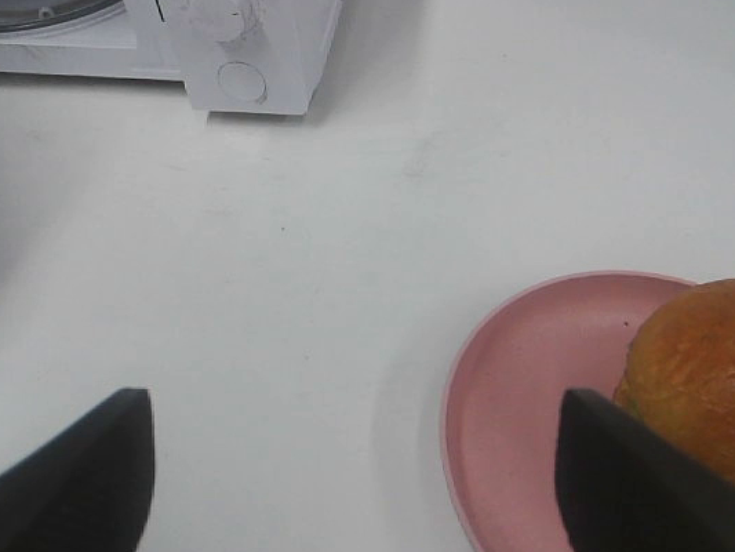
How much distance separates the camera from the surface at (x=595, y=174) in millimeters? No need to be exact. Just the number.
483
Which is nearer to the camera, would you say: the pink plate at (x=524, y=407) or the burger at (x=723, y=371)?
burger
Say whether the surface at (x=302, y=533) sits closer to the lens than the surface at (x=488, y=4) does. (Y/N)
Y.
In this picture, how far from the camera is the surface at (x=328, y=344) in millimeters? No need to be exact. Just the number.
407
